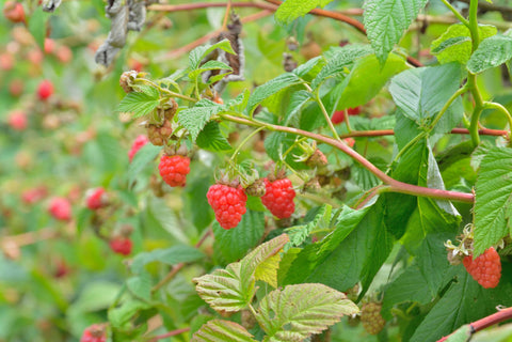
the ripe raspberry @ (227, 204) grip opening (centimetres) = 1.7
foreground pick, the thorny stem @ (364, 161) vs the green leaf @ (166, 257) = thorny stem
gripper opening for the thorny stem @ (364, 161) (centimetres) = 0.3
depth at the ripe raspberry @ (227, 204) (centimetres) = 40.5
